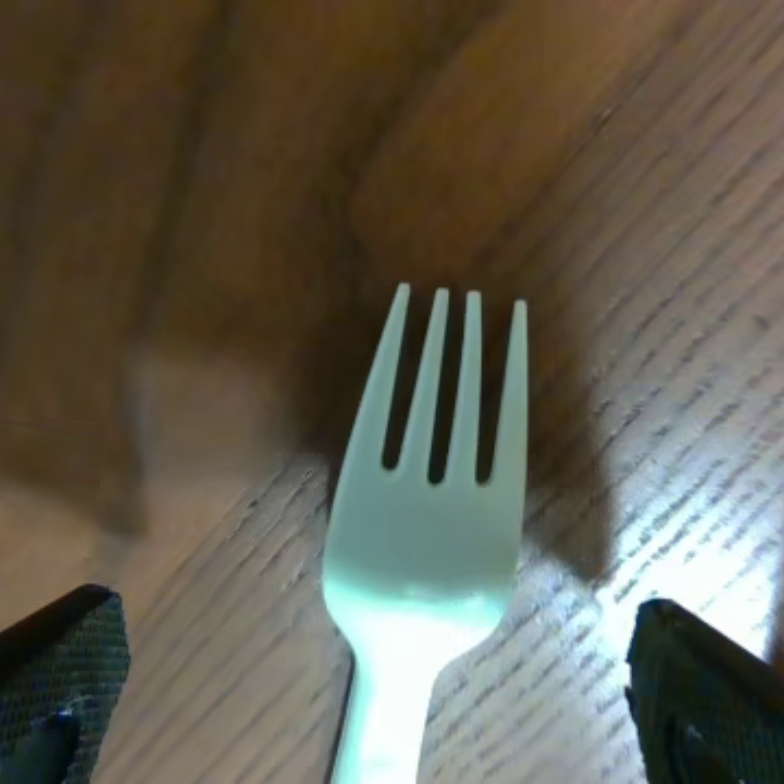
| fingertips → the white fork at (419,558) (millimeters) | 14 |
